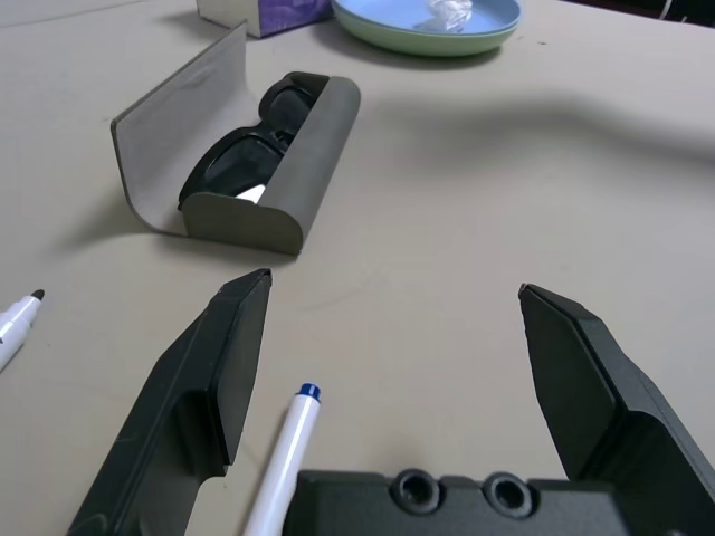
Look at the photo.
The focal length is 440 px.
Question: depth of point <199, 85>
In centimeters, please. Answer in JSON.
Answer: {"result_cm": 25.0}

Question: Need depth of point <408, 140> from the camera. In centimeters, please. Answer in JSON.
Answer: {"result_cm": 30.0}

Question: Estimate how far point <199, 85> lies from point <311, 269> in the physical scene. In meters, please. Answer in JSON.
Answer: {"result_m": 0.132}

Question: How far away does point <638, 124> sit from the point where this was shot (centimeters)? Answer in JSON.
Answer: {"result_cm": 34.1}

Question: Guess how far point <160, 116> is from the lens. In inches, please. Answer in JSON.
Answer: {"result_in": 8.6}

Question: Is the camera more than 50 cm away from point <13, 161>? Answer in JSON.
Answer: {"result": false}

